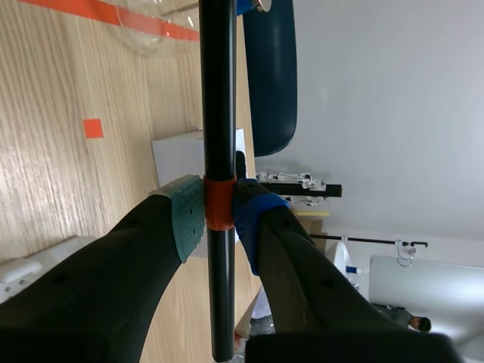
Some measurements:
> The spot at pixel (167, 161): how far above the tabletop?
Around 2.2 cm.
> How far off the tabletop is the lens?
Around 26.4 cm.
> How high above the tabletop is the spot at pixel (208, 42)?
Around 20.9 cm.
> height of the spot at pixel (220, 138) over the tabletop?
Around 20.7 cm.
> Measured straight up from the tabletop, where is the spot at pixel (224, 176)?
Around 20.6 cm.
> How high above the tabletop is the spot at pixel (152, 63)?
Around 0.0 cm.
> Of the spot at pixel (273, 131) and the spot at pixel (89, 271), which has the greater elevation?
The spot at pixel (89, 271).
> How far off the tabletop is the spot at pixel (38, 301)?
Around 20.5 cm.
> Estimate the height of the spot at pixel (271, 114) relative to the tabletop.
Around 2.5 cm.
